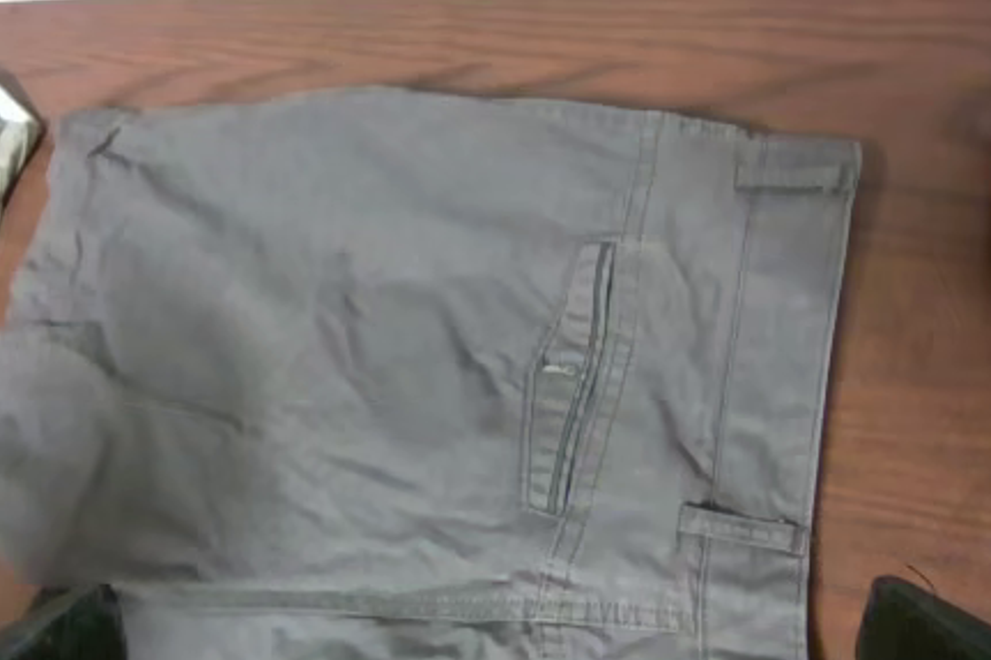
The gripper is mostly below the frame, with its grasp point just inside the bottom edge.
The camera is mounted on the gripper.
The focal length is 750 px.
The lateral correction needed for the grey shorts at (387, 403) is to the left.
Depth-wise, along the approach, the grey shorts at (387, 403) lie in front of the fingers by 27 cm.
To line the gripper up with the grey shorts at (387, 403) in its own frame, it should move 5 cm to the left and 11 cm down.
